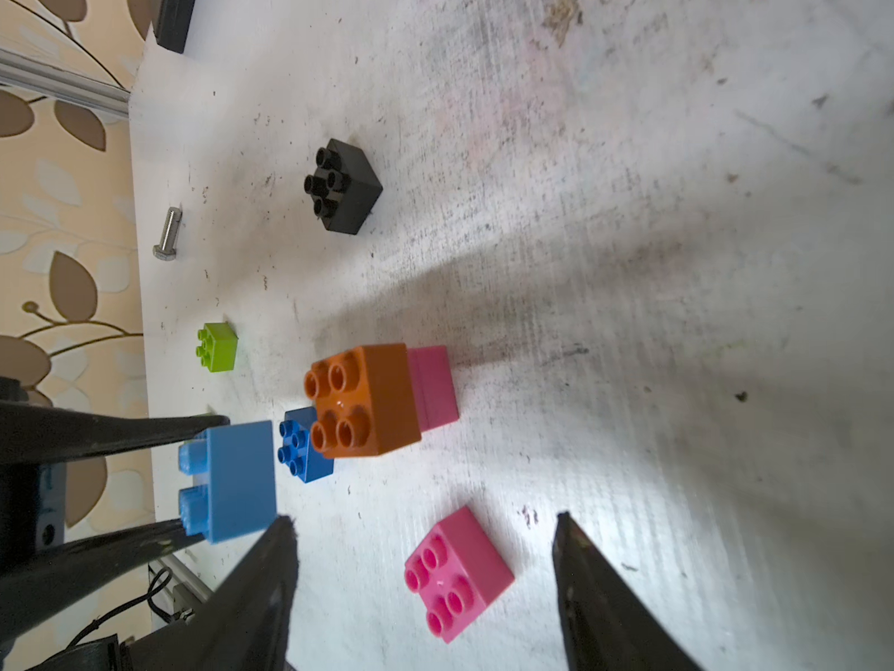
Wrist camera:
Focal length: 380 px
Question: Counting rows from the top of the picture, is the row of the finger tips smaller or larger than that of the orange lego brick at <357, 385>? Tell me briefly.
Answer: The row number is larger for the finger tips.

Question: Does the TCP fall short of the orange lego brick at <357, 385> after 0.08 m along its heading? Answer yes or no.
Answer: no

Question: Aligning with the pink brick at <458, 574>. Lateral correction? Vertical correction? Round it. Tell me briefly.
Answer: The move is 0.01 m right and 0.05 m down.

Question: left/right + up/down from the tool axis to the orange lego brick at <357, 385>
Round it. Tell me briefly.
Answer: Shift it 0.02 m left and 0.02 m up.

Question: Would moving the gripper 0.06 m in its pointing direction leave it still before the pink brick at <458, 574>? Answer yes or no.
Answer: no

